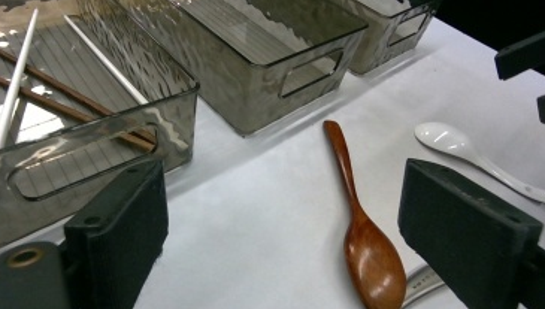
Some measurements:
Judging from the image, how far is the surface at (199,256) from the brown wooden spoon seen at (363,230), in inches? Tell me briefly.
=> Around 4.6 in.
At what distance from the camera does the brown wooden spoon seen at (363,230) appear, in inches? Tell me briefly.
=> Approximately 9.2 in.
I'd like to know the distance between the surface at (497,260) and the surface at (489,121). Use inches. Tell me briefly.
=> The distance is about 15.3 in.
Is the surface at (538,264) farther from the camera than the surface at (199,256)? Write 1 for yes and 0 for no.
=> 0
